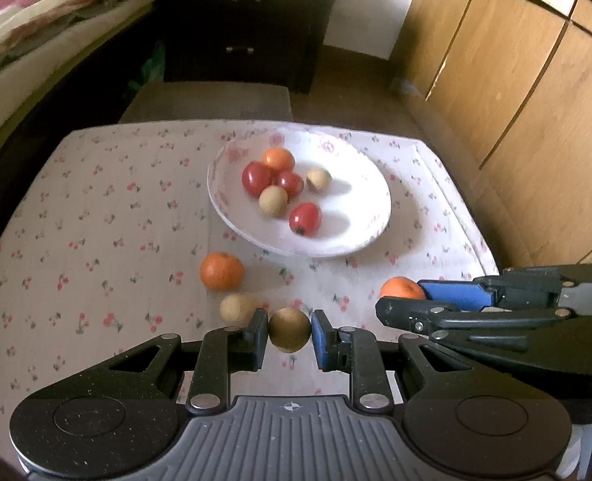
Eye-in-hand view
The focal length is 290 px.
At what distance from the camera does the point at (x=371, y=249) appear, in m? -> 0.290
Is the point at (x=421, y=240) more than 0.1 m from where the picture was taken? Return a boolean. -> True
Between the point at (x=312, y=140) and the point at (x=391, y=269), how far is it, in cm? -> 18.0
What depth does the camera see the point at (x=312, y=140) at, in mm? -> 338
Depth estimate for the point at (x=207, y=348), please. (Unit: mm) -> 87
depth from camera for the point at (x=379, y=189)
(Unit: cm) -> 30.1
